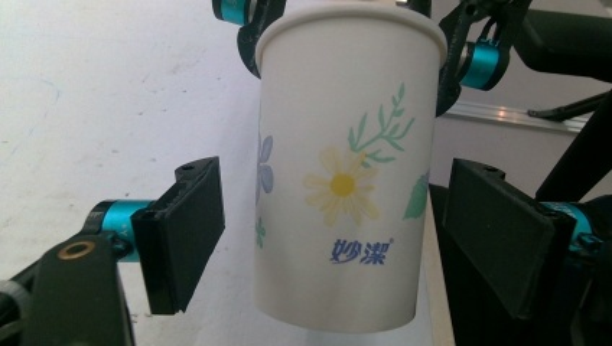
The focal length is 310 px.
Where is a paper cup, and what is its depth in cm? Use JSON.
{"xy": [351, 54], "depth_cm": 7.0}
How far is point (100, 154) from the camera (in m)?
0.24
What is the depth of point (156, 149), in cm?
24.0
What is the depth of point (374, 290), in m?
0.07
